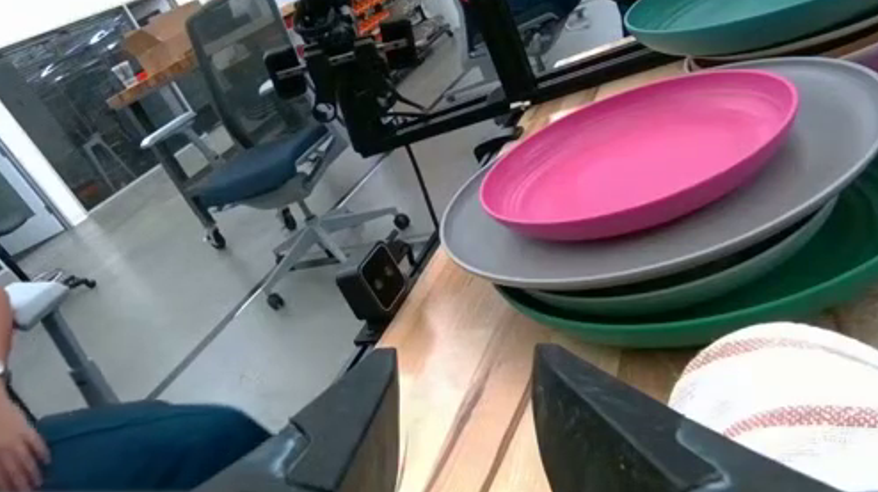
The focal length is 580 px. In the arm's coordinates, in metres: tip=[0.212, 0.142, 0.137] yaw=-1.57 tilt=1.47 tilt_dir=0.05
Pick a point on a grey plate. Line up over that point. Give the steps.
Grey plate: pixel (731, 219)
Where the gripper would land: below the image
Error right in the image ≈ 0.121 m
Error up in the image ≈ 0.183 m
Image right, in the arm's axes = (cos(yaw), sin(yaw)) = (cos(-1.57), sin(-1.57)) = (0.001, -1.000)
Image up, in the arm's axes = (-sin(yaw), cos(yaw)) = (1.000, 0.001)
Move = error right × image right + error up × image up = 0.121 × (0.001, -1.000) + 0.183 × (1.000, 0.001) = (0.183, -0.121) m
Target = tip + move = (0.212, 0.142) + (0.183, -0.121) = (0.395, 0.021) m
Length of the move = √(0.183² + (-0.121)²) = 0.219 m
Lined up before moving (within 0.02 m)? 0.219 ≥ 0.02, so no
